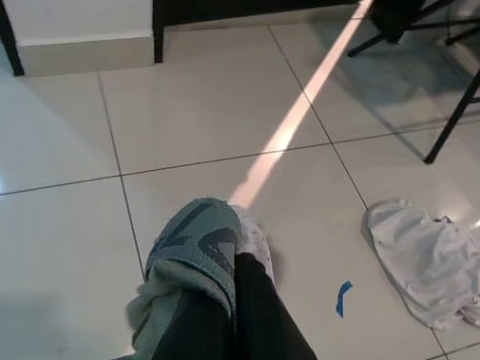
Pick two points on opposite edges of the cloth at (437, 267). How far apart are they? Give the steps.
Physical size: about 31.8 cm
Endpoints: (396, 200), (473, 324)
Size in pixels = sqrt((473 - 396)^2 + (324 - 200)^2) = 146 px
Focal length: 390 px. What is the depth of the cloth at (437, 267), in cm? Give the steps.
Depth = focal length * physical size / size in pixels = 390 * 31.8 / 146 = 84.9 cm
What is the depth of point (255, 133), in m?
1.00
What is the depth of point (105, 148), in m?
0.92
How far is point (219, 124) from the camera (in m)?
1.00
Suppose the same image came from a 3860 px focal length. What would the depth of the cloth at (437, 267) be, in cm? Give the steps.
Depth = focal length * physical size / size in pixels = 3860 * 31.8 / 146 = 840.7 cm
